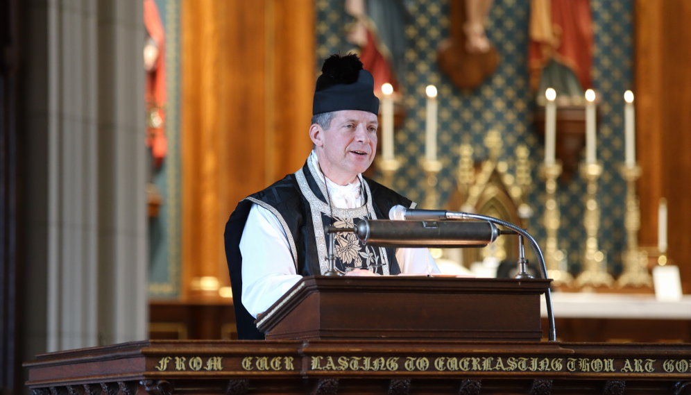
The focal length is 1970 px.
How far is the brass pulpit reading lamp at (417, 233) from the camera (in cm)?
491.0
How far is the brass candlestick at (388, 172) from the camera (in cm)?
1576.6
